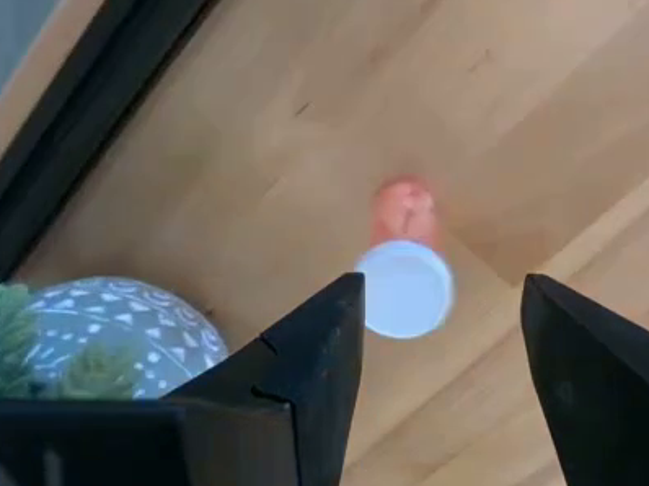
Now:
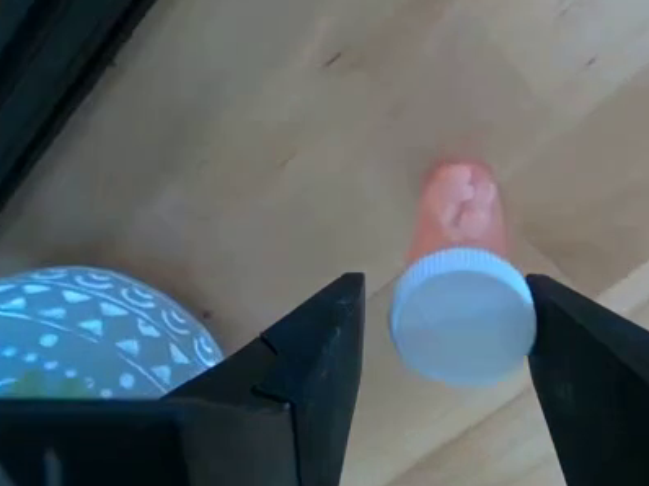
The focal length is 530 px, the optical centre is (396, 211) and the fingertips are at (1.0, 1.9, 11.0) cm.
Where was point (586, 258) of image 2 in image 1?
[506, 253]
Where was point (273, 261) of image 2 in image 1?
[261, 266]
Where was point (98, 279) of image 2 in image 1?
[125, 285]
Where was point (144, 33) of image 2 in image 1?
[160, 92]
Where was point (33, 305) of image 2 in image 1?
[80, 304]
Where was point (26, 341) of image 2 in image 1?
[78, 329]
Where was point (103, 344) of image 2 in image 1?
[135, 331]
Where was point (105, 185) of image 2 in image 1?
[129, 211]
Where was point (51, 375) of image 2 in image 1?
[98, 353]
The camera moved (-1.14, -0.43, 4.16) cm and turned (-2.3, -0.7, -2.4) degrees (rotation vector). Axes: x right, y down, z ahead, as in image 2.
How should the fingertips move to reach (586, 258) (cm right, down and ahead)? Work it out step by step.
Same point in image 1: (506, 253)
Lens distortion: small
With the camera's turn undone = (506, 253) rotated by (2.3, 0.7, 2.4) degrees = (511, 236)
Parallax in x = 511 − 586 = -75 px
Pixels from centre = 511 − 396 = 115 px
Depth = (focal length × move right − pixels from centre × move ahead) / parallax = (530 × (-1.14) − 115 × 4.16) / (-75) = (-604.2 − 478.4) / (-75) = -1082.6 / (-75) = 14.4 cm
Right of the camera = (x − centre x) × depth / focal length = (586 − 396) × 14.4 / 530 = 5.2 cm
Down from the camera = (y − centre y) × depth / focal length = (258 − 211) × 14.4 / 530 = 1.3 cm
From the fingertips = (right, down, depth) − fingertips = (5.2, 1.3, 14.4) − (1.0, 1.9, 11.0) = (4.2, -0.6, 3.4) cm
If I closed now, would that point be between the fingertips? no
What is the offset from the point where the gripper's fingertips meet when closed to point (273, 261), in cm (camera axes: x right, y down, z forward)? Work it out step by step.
Same point in image 1: (261, 266)
Lens distortion: small
With the camera's turn undone = (261, 266) rotated by (2.3, 0.7, 2.4) degrees = (267, 239)
Parallax in y = 239 − 261 = -22 px
Pixels from centre = 239 − 211 = 28 px
Depth = (focal length × move down − pixels from centre × move ahead) / parallax = (530 × (-0.43) − 28 × 4.16) / (-22) = (-227.9 − 116.48) / (-22) = -344.38 / (-22) = 15.7 cm
Right of the camera = (x − centre x) × depth / focal length = (273 − 396) × 15.7 / 530 = -3.6 cm
Down from the camera = (y − centre y) × depth / focal length = (261 − 211) × 15.7 / 530 = 1.5 cm
From the fingertips = (right, down, depth) − fingertips = (-3.6, 1.5, 15.7) − (1.0, 1.9, 11.0) = (-4.6, -0.4, 4.7) cm
If I closed now, would that point be between the fingertips? no
